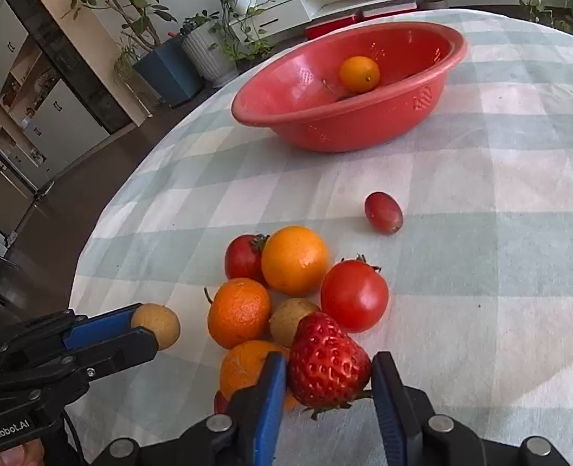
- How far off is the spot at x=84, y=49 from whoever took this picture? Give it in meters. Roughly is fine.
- 2.29 meters
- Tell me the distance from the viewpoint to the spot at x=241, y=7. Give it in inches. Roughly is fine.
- 71 inches
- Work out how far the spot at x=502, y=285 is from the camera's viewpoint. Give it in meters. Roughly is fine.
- 0.13 meters
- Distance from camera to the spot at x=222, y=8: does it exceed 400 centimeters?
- no
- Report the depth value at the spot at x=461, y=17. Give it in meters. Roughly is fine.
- 0.37 meters
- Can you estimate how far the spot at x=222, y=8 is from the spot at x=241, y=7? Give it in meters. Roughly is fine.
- 0.15 meters
